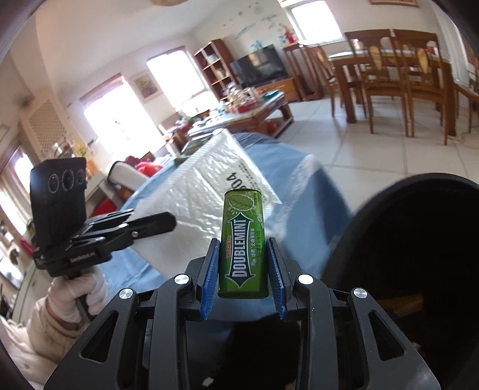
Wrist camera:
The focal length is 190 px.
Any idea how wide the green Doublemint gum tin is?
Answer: 0.028 m
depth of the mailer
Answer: 0.161 m
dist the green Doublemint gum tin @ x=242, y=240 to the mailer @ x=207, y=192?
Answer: 0.065 m
